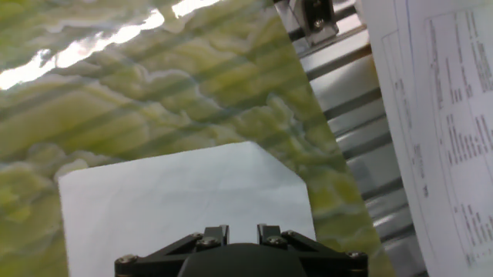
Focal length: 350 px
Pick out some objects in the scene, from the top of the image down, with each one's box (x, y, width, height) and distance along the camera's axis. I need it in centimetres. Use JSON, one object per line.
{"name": "white paper sheet", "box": [363, 0, 130, 277], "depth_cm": 28.6}
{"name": "metal bracket", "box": [290, 0, 49, 45], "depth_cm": 30.8}
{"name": "white paper sheet", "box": [59, 142, 256, 135], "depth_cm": 30.4}

